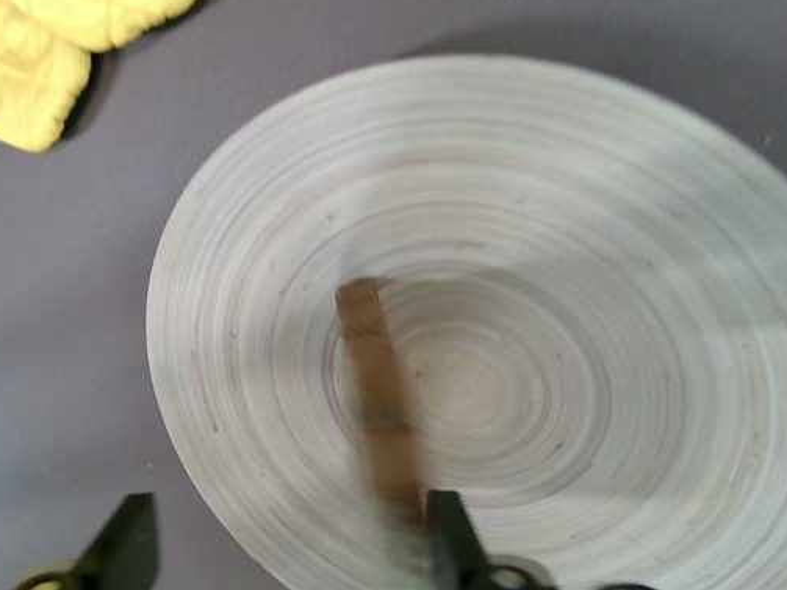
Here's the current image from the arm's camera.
The lateral and vertical move bringing the gripper in line with the toast at [376, 377] is 2.7 cm right and 2.4 cm up.
As far as I can tell, the toast at [376, 377] is 21.3 cm from the camera.
